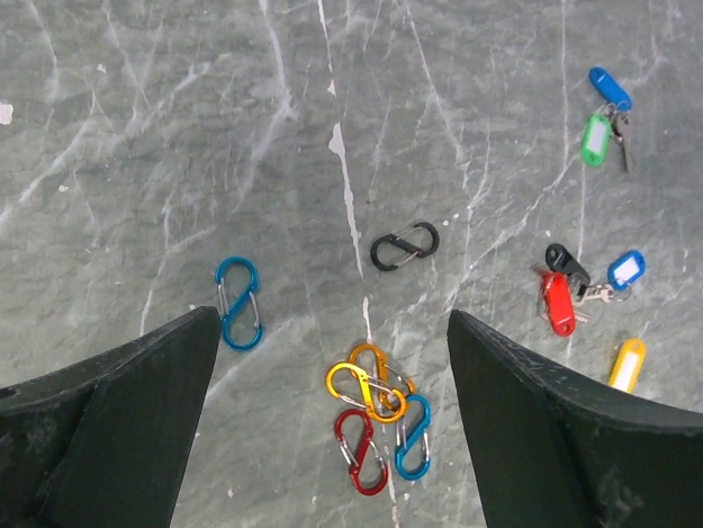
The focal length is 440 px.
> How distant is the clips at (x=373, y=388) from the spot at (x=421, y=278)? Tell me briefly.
They're about 7.8 centimeters apart.
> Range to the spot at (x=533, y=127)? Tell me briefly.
I'd say 35.0 centimeters.
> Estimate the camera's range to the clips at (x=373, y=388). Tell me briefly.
Its depth is about 26.7 centimeters.
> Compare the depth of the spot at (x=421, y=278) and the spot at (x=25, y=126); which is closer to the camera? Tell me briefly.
The spot at (x=25, y=126), it seems.
